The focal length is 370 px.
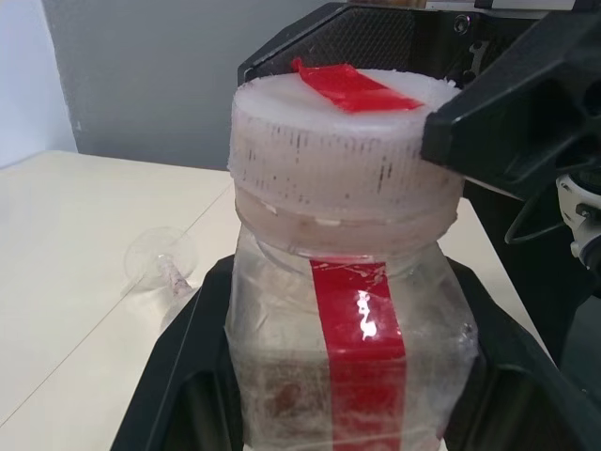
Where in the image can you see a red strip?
(358, 329)

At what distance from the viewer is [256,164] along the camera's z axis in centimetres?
5.7

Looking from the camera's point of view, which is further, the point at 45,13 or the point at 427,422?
the point at 45,13

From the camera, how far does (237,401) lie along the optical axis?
0.202 feet

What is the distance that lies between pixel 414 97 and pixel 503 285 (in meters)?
0.375

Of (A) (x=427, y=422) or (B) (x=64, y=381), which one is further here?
(B) (x=64, y=381)

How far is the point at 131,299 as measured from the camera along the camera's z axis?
34.1 cm

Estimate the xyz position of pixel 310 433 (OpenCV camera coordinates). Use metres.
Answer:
(0.002, 0.035, 0.062)

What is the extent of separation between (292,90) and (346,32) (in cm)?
3.6

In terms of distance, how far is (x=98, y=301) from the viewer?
33.9 cm

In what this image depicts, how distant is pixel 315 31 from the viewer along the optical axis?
3.30 inches

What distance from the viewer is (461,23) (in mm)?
99

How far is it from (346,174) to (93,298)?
0.358 metres

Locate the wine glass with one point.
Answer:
(161, 263)

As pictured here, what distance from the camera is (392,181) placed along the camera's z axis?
0.054 meters

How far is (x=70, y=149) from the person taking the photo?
755 millimetres

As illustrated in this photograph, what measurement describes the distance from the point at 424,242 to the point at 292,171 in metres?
0.025

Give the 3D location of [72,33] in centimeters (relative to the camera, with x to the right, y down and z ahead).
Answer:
(-41.3, -35.3, 66.1)

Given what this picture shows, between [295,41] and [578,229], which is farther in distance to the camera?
[578,229]
